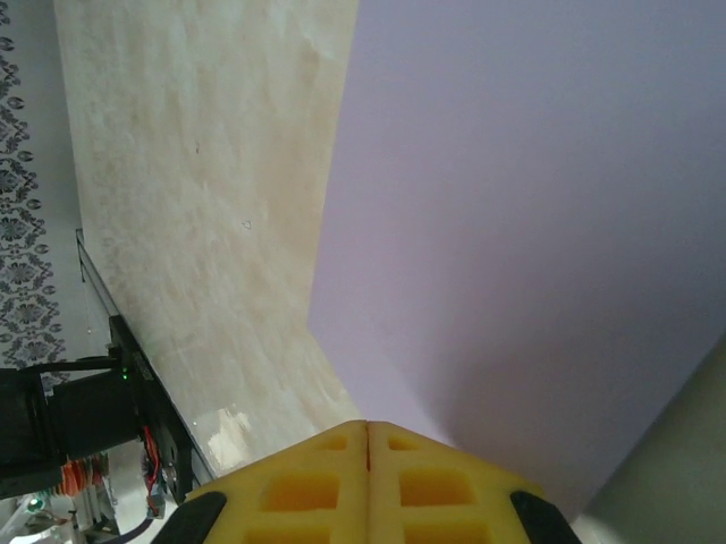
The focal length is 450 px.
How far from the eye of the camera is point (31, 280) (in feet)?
1.882

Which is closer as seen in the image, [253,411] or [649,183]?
[649,183]

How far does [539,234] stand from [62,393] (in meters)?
0.379

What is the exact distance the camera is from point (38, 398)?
0.323m

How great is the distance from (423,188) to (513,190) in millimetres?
24

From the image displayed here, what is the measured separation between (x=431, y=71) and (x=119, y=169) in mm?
318

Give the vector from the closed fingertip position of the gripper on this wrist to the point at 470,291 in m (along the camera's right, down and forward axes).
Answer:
(0.023, -0.032, 0.006)

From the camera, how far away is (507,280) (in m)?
0.091

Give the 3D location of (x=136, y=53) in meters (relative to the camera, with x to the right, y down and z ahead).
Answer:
(-0.132, -0.131, 0.258)

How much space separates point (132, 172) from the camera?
1.020 ft

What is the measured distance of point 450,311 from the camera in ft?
0.342

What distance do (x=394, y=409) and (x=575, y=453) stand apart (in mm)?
52

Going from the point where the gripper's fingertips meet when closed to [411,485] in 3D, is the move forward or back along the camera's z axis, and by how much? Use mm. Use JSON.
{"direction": "back", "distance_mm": 22}

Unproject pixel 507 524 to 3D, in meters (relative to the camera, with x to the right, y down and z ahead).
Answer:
(0.018, 0.032, 0.057)

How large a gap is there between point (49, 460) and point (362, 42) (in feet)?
1.167

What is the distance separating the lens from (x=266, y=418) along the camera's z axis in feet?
0.659

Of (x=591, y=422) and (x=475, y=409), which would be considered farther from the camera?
(x=475, y=409)

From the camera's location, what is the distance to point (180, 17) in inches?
7.84

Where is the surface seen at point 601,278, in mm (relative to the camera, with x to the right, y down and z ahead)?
(41, 0, 77)

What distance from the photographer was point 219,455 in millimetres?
265

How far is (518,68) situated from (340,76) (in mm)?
55

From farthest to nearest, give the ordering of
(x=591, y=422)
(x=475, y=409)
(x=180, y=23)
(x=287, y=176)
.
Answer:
(x=180, y=23), (x=287, y=176), (x=475, y=409), (x=591, y=422)

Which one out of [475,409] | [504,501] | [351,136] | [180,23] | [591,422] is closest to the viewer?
[504,501]

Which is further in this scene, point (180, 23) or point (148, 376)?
point (148, 376)

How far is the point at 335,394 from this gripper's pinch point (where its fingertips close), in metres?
0.059

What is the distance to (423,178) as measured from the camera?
4.11 inches

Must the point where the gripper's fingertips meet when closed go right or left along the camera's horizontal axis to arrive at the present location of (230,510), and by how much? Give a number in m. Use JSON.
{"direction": "left", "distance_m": 0.018}
